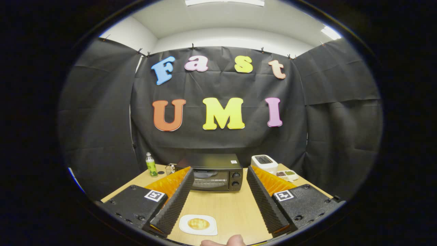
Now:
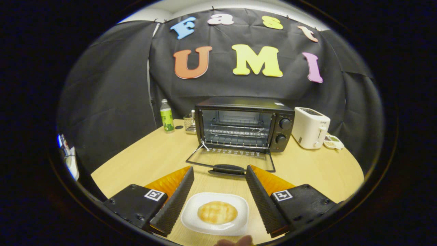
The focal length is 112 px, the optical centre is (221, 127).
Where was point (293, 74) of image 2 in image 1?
[254, 124]
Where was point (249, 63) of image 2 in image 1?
[216, 117]
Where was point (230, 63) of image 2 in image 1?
[200, 118]
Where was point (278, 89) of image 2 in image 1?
[240, 139]
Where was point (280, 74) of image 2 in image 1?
[243, 126]
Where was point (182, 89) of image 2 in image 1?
[160, 139]
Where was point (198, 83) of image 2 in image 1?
[174, 136]
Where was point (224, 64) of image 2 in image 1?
[195, 119]
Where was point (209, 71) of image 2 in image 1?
[183, 126]
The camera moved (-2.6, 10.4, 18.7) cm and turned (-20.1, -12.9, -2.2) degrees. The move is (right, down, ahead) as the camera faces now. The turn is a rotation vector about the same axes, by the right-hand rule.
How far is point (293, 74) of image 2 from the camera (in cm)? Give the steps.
Same point in image 1: (254, 124)
Lens distortion: too large to triangulate
Estimated depth ~ 57.2 cm
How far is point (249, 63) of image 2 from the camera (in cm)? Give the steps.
Same point in image 1: (216, 117)
Lens distortion: too large to triangulate
Estimated depth ~ 61.7 cm
